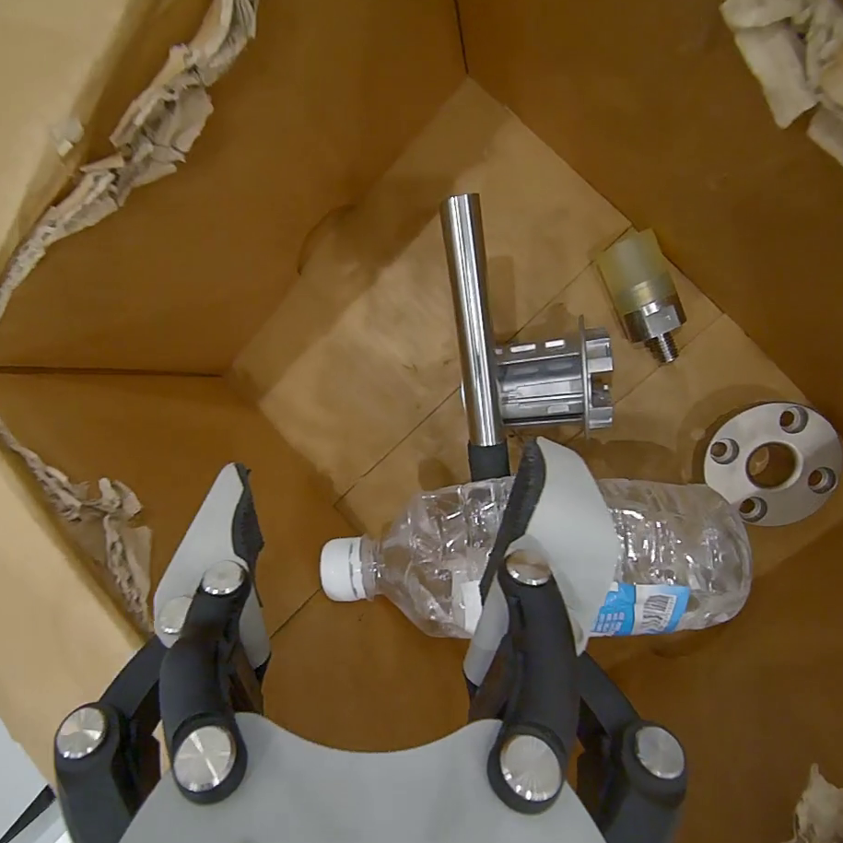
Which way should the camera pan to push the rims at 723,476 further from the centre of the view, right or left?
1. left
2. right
1.

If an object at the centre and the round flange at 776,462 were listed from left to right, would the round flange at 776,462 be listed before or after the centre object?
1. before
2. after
2.

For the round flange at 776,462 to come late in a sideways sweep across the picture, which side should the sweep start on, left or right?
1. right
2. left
2.

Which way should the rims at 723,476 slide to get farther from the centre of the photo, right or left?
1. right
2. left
1.

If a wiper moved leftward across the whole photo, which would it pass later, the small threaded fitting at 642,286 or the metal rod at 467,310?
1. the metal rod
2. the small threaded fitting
1.

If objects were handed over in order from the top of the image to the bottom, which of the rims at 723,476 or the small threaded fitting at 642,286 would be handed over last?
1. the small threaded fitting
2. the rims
2.

